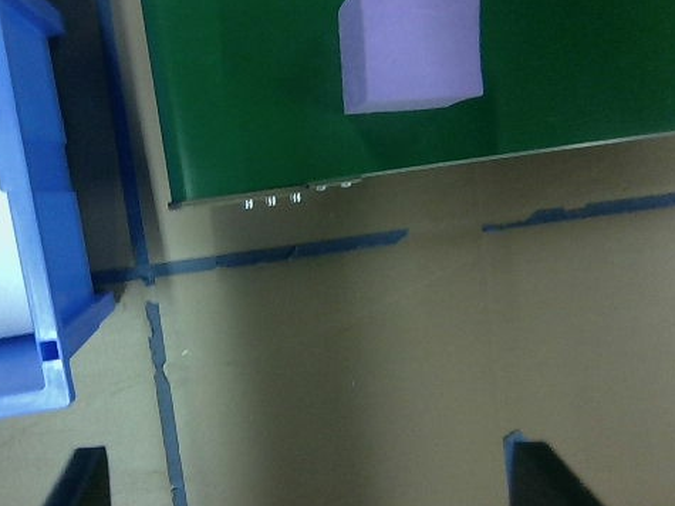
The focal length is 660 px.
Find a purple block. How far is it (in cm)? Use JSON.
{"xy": [409, 30], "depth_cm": 33.1}
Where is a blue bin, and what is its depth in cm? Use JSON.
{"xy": [17, 375], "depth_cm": 34.5}
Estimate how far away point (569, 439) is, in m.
0.465
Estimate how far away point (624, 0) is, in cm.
37.8
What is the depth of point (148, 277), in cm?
45.1
